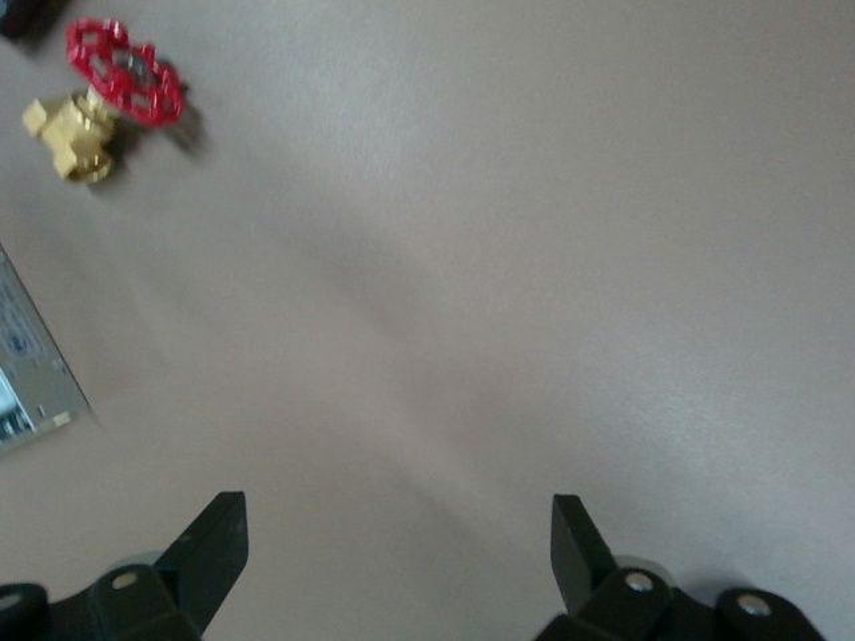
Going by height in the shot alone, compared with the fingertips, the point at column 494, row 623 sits lower.
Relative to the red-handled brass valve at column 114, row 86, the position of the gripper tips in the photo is lower.
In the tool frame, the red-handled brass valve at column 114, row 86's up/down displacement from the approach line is 161 mm up.
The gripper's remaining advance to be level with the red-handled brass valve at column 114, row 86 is 73 mm.
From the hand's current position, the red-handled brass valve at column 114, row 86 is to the left.
